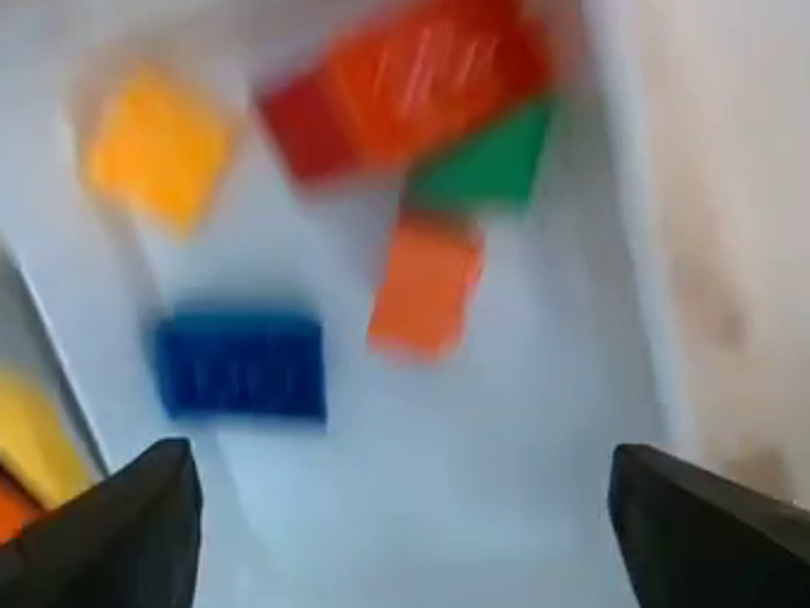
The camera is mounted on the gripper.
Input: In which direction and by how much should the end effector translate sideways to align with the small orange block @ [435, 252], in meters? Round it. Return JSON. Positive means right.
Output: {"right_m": 0.01}
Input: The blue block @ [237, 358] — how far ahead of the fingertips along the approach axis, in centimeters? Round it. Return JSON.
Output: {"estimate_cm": 11}
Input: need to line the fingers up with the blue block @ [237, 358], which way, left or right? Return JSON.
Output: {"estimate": "left"}
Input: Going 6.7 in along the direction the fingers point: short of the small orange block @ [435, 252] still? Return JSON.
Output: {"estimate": false}
